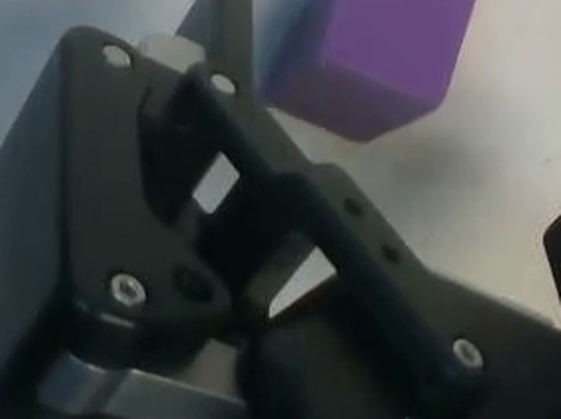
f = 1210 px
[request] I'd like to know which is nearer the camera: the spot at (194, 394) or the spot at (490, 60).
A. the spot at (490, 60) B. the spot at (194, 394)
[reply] B
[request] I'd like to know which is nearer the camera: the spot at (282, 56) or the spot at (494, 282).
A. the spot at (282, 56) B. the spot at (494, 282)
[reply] A
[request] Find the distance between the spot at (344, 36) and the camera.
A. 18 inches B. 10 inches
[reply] B
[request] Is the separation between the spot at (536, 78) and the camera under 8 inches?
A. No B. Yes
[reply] A
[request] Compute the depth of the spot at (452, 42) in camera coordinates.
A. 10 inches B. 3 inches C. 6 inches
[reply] A
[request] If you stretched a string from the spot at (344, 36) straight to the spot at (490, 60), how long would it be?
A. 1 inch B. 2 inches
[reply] B
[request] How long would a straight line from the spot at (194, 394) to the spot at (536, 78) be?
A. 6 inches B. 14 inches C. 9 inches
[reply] A
